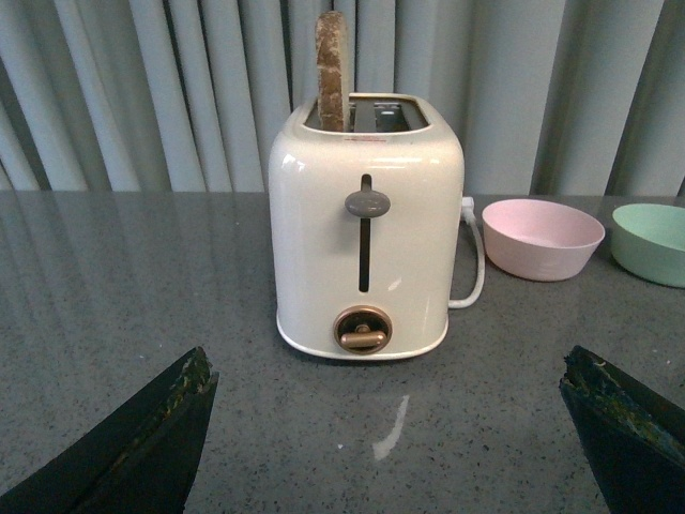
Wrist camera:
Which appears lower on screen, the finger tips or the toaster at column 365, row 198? In the image, the finger tips appear lower than the toaster at column 365, row 198.
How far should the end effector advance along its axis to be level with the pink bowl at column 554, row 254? That'd be 0.26 m.
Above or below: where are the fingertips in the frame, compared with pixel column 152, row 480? The fingertips appear above pixel column 152, row 480 in the frame.
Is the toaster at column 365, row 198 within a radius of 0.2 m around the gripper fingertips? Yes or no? yes
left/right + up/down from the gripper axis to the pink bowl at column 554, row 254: Go 0.18 m right and 0.12 m down.
